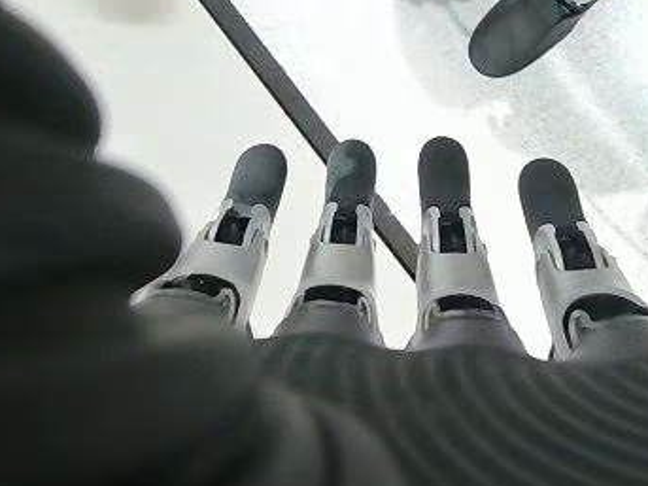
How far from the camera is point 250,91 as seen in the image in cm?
55.8

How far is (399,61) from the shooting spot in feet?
1.896

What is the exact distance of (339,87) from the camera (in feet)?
2.021

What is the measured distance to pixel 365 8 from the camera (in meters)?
0.569

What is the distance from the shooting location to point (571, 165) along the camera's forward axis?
552 mm

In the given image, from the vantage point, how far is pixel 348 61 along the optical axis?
0.600 metres

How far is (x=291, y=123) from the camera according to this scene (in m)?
0.578

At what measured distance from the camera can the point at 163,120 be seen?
45.2 centimetres

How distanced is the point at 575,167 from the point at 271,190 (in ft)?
1.633

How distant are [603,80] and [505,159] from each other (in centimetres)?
12.1

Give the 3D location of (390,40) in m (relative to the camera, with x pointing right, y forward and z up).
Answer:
(0.070, 0.573, 0.214)

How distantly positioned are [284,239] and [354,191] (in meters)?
0.342

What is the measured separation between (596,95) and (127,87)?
0.424m

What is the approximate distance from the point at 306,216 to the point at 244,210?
392 mm

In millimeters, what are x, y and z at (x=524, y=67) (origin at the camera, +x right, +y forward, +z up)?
(194, 520, 170)

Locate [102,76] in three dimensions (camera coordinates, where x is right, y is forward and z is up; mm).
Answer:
(-169, 429, 128)

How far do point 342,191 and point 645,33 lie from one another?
475 mm

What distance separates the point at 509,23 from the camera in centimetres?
49.8

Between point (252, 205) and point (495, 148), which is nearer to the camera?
point (252, 205)
